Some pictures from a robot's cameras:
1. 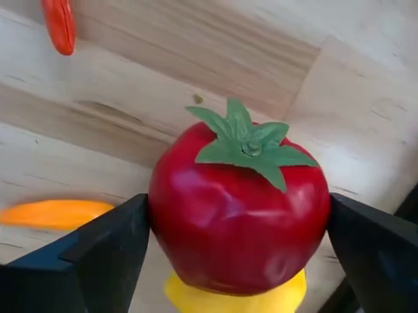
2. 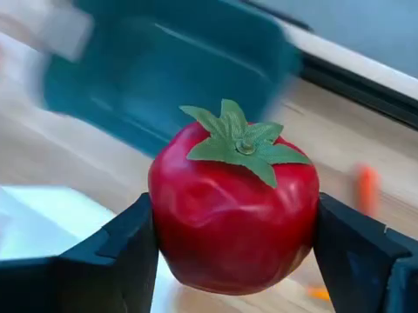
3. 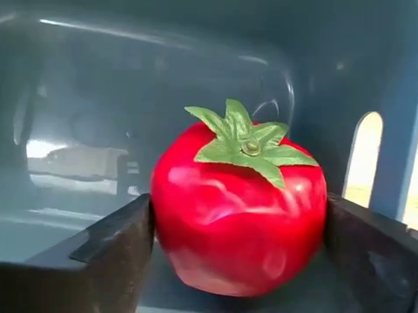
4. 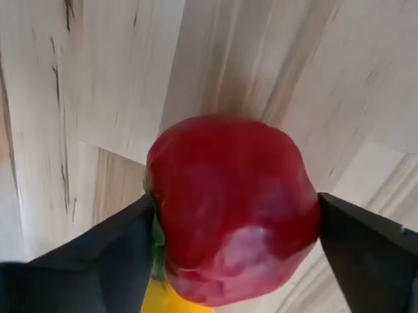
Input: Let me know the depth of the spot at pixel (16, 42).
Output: 13.7 centimetres
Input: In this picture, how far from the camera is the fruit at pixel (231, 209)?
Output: 8.1 centimetres
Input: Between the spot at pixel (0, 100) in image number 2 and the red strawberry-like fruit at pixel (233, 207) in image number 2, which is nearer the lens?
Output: The red strawberry-like fruit at pixel (233, 207) in image number 2
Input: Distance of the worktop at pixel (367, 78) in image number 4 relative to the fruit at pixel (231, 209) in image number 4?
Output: 7.5 centimetres
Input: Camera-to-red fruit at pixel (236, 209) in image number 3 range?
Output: 8.7 centimetres
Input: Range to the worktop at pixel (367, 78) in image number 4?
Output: 10.6 centimetres
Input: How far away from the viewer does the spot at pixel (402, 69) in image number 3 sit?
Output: 9.3 centimetres
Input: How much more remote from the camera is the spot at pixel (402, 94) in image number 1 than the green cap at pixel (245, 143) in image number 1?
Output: 4.8 centimetres
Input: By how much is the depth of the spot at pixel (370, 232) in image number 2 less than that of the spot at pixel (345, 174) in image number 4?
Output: 5.5 centimetres
